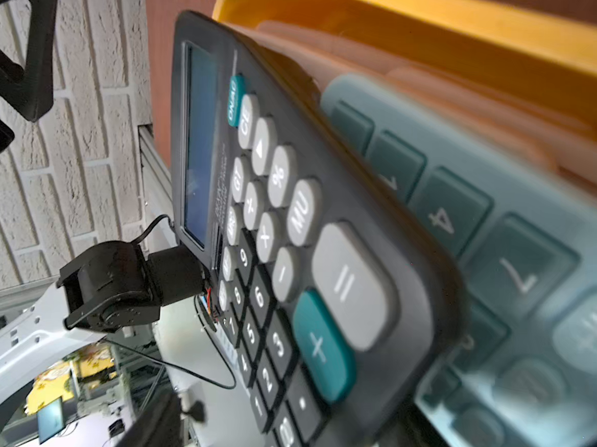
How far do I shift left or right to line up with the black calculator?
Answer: right: 8 mm
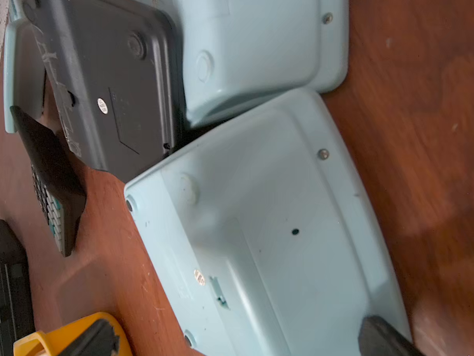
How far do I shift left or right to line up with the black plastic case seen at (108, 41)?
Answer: left: 67 mm
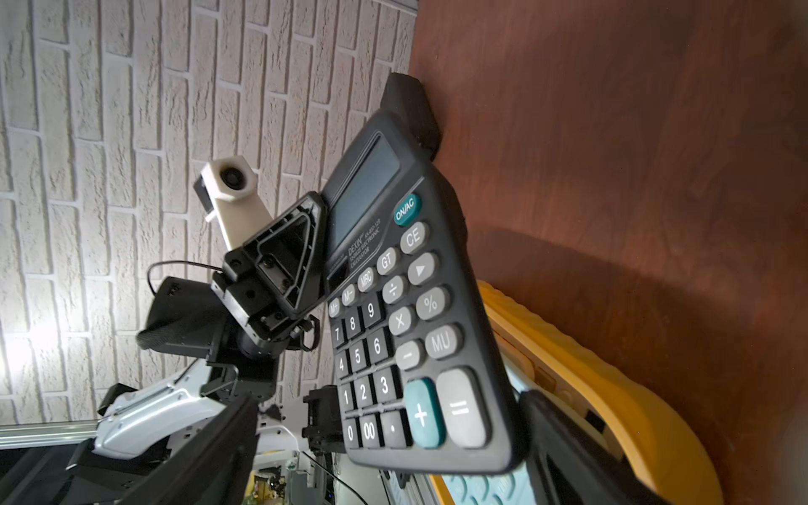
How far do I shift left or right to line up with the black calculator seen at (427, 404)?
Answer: right: 15 mm
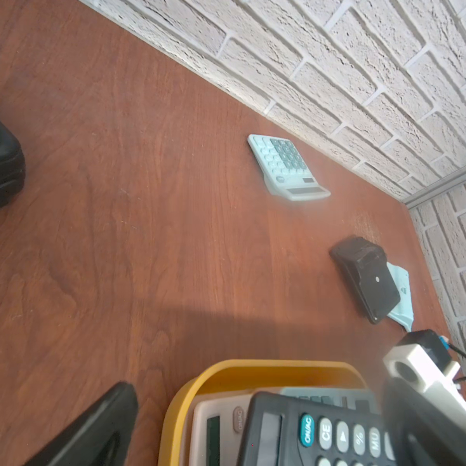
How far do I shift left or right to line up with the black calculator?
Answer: right: 25 mm
